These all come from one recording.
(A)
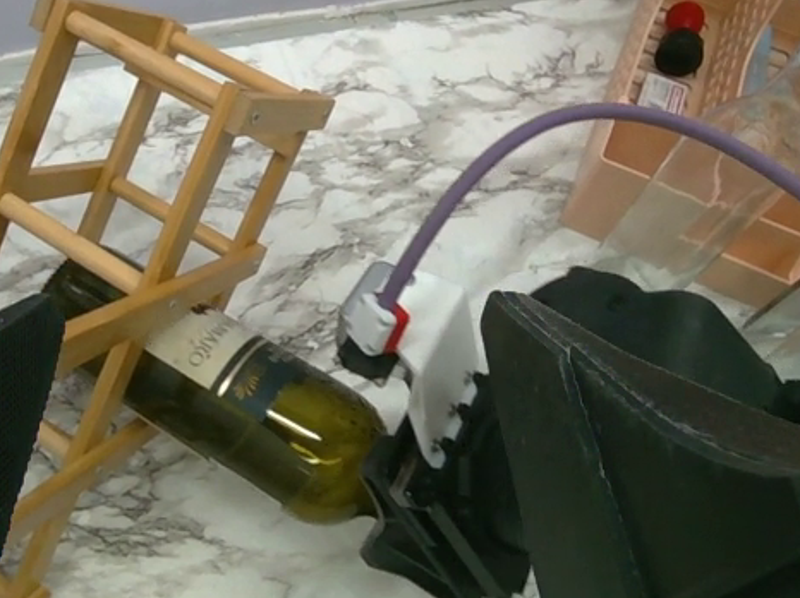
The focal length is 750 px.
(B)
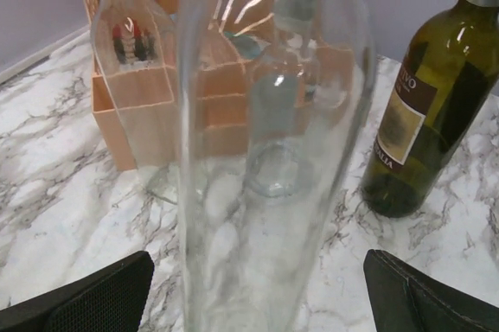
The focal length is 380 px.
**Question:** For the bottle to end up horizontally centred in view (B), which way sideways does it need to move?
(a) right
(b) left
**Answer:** b

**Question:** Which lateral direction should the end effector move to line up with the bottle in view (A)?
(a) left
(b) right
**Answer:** a

